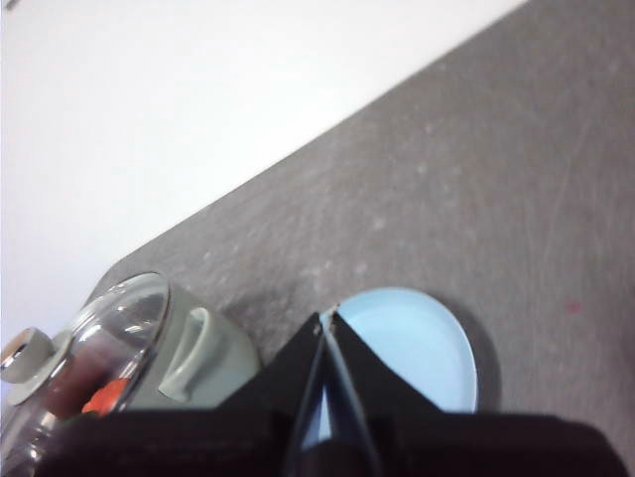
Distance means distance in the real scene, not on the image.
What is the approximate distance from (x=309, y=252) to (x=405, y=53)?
374 mm

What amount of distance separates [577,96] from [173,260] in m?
0.70

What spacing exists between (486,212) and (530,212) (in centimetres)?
4.2

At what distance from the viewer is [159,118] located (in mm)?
823

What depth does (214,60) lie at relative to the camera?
74.4cm

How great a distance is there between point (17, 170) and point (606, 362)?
41.31 inches

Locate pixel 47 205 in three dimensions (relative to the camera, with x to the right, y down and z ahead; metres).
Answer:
(-0.603, -0.069, 0.974)

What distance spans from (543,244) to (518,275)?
0.107 ft

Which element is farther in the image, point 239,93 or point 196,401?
point 239,93

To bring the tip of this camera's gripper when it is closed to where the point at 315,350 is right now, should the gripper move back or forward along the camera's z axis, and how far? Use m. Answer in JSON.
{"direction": "back", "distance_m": 0.030}

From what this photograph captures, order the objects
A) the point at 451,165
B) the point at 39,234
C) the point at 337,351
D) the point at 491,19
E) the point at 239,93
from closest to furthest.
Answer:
the point at 337,351 < the point at 451,165 < the point at 491,19 < the point at 239,93 < the point at 39,234

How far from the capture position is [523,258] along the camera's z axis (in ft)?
1.18

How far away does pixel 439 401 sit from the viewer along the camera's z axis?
32.0 cm

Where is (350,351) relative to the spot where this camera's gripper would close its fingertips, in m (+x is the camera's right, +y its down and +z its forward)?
(0.006, 0.000, -0.031)

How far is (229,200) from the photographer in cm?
87.8

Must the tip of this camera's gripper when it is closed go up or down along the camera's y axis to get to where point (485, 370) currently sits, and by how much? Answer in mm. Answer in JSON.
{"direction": "down", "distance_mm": 68}

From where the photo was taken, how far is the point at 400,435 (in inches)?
2.20

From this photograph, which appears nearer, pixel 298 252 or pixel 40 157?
pixel 298 252

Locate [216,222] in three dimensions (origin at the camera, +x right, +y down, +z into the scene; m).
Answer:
(-0.204, -0.028, 0.839)

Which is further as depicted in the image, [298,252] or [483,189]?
[298,252]

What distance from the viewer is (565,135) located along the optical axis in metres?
0.42

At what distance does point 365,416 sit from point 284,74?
0.74m

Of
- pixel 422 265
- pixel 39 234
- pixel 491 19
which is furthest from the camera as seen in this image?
pixel 39 234

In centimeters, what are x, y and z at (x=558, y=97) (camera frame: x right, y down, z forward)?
(23.9, -14.3, 46.2)

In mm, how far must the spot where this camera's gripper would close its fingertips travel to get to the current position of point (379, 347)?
266

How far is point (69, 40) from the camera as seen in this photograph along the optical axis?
0.74m

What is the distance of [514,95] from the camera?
513mm
